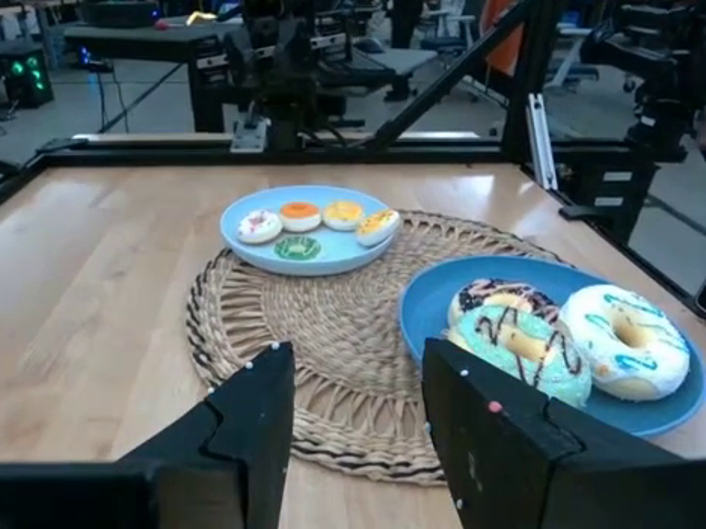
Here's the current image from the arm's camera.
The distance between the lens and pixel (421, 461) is 11.4 inches.
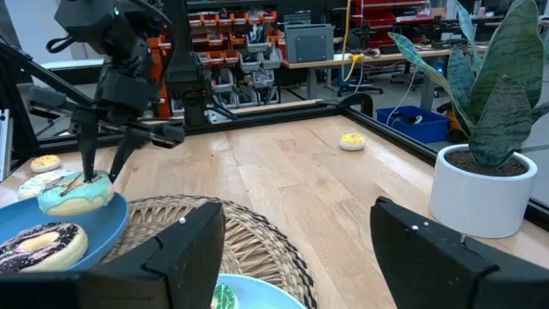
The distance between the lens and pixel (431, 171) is 19.4 inches.
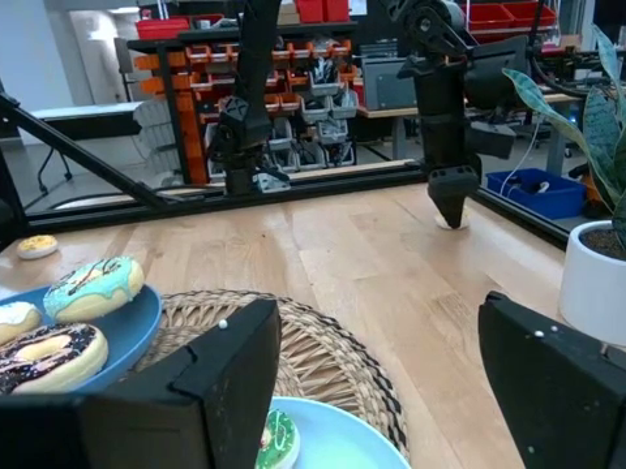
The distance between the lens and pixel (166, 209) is 28.2 inches.
